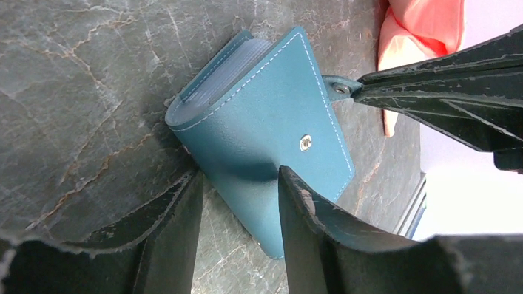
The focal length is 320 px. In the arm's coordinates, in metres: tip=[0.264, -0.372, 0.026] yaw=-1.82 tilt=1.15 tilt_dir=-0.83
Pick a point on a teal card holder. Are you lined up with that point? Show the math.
Teal card holder: pixel (251, 120)
Going straight down, the gripper lands at: (238, 174)
Offset right in the image ≈ -0.008 m, ignoring height (the point only appears right of the landing spot because of the viewpoint)
Offset up in the image ≈ 0.025 m
Image right, in the arm's axes = (cos(yaw), sin(yaw)) = (cos(-1.82), sin(-1.82)) = (-0.247, -0.969)
Image up, in the arm's axes = (-sin(yaw), cos(yaw)) = (0.969, -0.247)
Move = offset right × image right + offset up × image up = -0.008 × (-0.247, -0.969) + 0.025 × (0.969, -0.247) = (0.026, 0.002) m
Goal = tip + move = (0.264, -0.372) + (0.026, 0.002) = (0.290, -0.370) m
Distance to move = √(0.026² + 0.002²) = 0.026 m
Lined up (within 0.02 m)? 0.026 ≥ 0.02, so no
